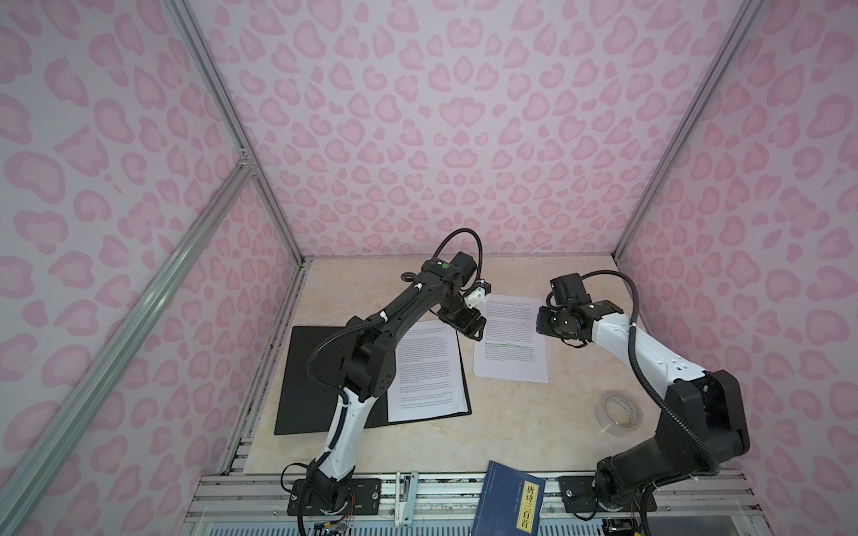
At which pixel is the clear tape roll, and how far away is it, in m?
(611, 417), 0.825 m
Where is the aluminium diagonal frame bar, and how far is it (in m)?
(102, 371), 0.519 m
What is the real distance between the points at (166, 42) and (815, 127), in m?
1.278
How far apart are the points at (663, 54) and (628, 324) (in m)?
0.674
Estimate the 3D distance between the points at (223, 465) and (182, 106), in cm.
84.3
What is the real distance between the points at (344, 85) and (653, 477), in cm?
104.4
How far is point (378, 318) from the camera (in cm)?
58.5
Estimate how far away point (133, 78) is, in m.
0.614
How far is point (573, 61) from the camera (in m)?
0.804
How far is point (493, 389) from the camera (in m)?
0.909
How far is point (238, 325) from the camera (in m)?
0.931
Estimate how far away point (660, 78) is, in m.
0.825
